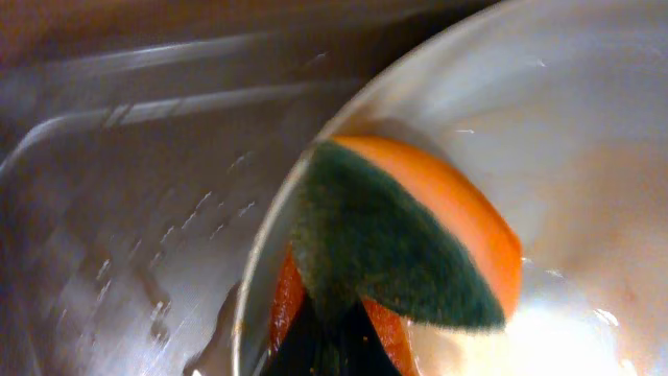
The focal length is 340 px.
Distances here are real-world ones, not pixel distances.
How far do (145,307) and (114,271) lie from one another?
16mm

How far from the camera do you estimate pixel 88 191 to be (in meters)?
0.107

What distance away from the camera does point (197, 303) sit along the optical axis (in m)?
0.111

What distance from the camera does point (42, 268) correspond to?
0.113 meters

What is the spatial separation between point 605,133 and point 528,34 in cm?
3.4

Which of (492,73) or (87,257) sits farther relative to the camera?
(87,257)

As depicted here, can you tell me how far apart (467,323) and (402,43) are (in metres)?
0.084

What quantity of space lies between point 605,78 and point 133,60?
0.432 feet

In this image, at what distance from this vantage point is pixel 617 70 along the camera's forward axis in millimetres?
88

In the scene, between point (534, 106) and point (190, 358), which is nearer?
point (534, 106)

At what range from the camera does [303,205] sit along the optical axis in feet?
0.298

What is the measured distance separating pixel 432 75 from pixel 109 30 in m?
0.095

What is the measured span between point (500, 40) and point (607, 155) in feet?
0.144

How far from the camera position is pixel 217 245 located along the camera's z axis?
10.7cm

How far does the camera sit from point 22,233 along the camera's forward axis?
0.110 metres

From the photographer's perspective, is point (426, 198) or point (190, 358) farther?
point (190, 358)

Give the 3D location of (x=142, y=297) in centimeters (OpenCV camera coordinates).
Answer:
(-6.4, 3.6, 11.2)

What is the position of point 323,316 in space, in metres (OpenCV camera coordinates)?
(-0.003, 0.030, 0.078)

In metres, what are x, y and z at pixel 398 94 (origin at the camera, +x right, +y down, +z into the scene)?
(0.017, -0.025, 0.090)

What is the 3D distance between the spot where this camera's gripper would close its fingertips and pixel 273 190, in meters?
0.038

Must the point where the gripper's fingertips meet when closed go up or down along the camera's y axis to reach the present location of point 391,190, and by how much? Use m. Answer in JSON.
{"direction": "up", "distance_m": 0.033}

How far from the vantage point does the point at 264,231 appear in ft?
0.311

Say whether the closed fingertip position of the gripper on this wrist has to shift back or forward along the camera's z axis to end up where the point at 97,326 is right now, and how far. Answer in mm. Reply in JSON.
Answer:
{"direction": "forward", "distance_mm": 19}

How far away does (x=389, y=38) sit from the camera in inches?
3.68

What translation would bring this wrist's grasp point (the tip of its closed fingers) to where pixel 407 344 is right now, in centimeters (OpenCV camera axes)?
(2.3, 1.4, 0.9)
